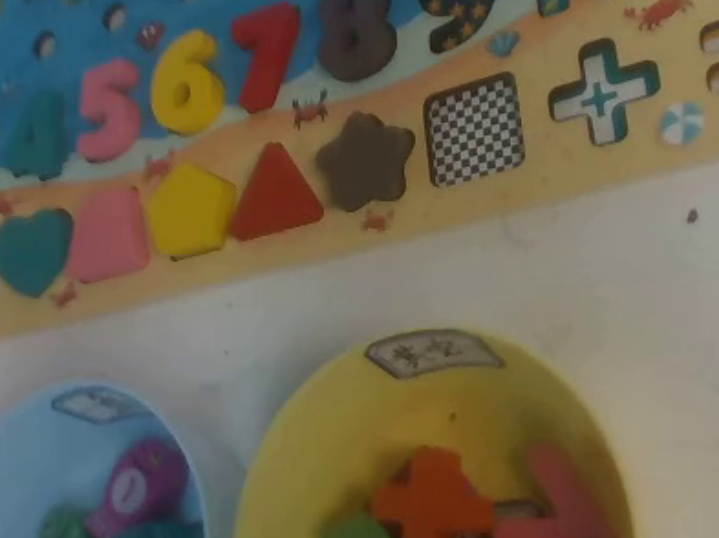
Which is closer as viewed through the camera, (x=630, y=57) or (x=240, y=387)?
(x=630, y=57)

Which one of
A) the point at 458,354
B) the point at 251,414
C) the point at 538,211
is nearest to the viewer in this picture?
the point at 458,354

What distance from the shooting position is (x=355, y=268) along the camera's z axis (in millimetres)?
384

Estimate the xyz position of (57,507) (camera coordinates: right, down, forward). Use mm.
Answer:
(-109, 87, 410)

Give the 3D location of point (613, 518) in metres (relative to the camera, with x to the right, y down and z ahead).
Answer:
(0.069, 0.068, 0.300)

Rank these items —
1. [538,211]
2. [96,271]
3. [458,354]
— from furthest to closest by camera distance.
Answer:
[96,271] → [538,211] → [458,354]

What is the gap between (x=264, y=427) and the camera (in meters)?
0.388

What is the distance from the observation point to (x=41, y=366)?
0.453m

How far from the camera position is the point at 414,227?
37.3 centimetres

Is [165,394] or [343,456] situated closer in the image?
[343,456]

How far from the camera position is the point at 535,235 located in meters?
0.352

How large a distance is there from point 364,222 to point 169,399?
0.102 m

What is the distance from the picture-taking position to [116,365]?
43.1 cm

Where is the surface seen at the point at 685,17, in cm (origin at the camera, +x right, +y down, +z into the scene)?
(10.2, -7.9, 34.3)

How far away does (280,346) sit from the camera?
0.393m

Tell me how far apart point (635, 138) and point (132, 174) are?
0.204 meters

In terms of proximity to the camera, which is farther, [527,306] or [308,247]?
[308,247]

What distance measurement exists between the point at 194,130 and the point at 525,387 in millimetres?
181

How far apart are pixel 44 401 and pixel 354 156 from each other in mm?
136

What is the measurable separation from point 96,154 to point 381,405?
7.21 inches

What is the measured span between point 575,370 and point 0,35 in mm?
326

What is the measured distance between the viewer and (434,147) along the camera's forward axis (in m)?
0.377

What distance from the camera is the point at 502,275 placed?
354mm
